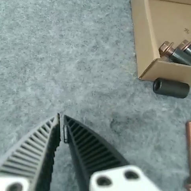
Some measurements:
the loose sleeve near 170,88 width (real)	1.7 cm
